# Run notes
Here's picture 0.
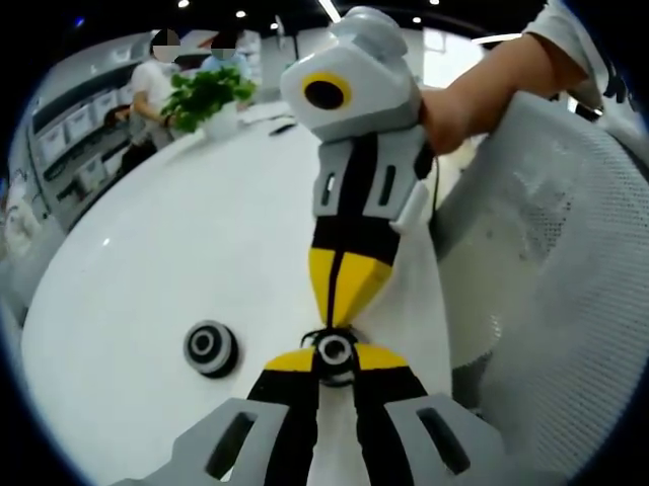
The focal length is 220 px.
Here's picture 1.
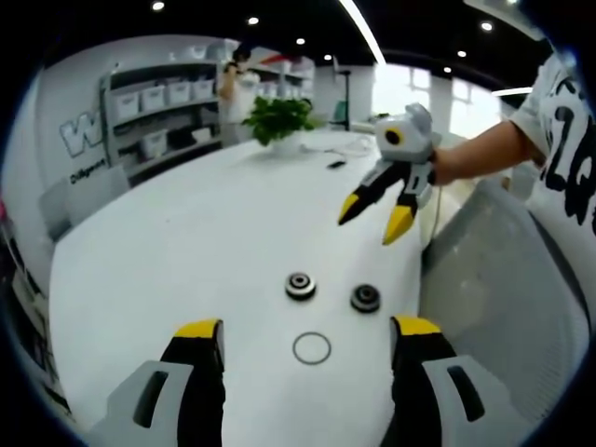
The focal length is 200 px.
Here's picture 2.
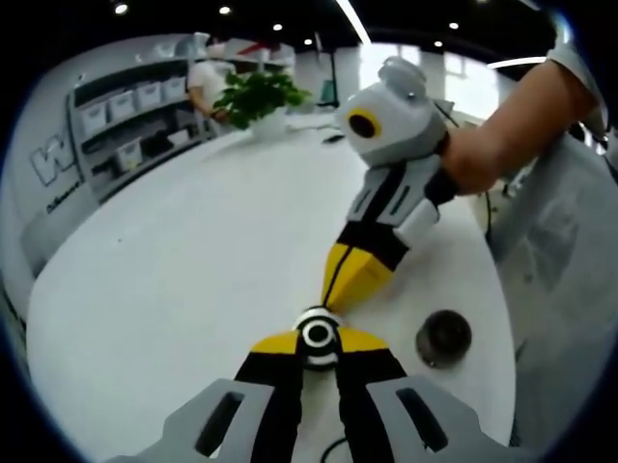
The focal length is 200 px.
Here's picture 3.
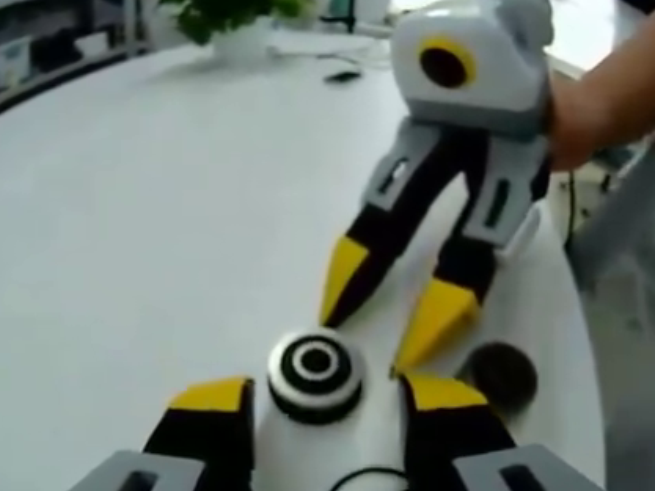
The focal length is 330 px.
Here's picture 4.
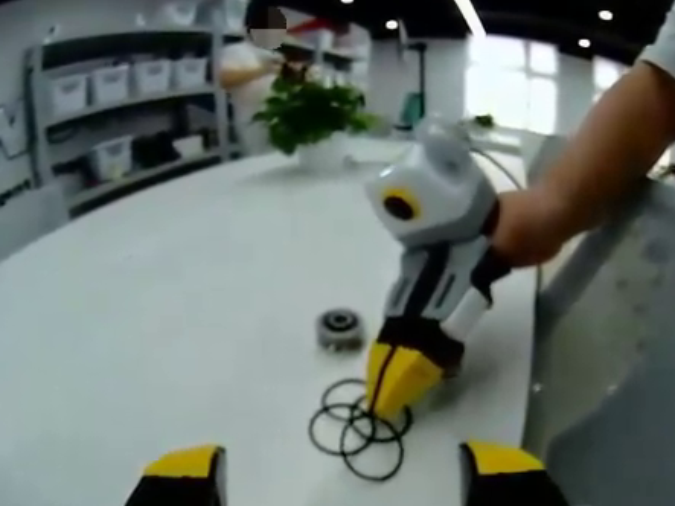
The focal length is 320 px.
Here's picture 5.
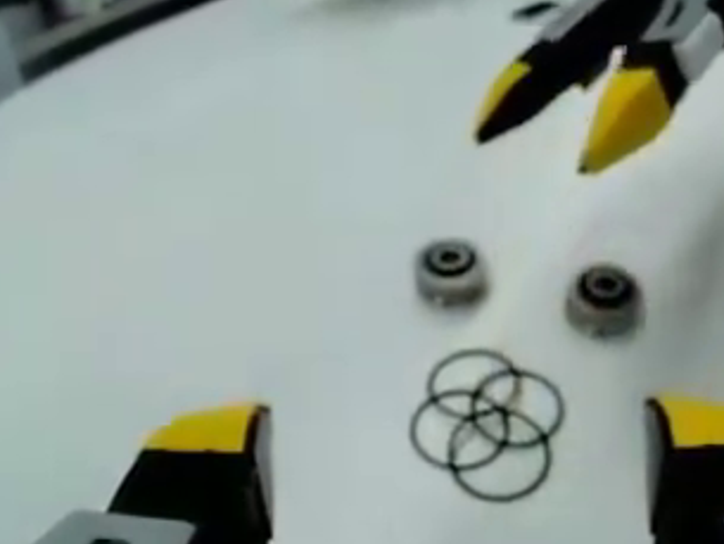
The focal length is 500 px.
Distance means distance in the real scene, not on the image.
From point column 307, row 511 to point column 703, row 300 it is 23.5 cm.
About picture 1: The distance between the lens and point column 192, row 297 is 25.7 cm.
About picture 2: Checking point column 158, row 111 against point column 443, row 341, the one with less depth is point column 443, row 341.
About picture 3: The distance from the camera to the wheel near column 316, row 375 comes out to 13.3 cm.
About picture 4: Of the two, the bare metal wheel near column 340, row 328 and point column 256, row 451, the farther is the bare metal wheel near column 340, row 328.
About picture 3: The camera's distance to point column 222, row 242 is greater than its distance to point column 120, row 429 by 10.6 cm.
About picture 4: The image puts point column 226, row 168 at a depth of 124.6 cm.
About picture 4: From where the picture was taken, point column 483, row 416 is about 19.3 cm away.
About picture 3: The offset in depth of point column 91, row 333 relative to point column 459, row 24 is 4.0 cm.
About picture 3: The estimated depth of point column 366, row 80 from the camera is 63.3 cm.
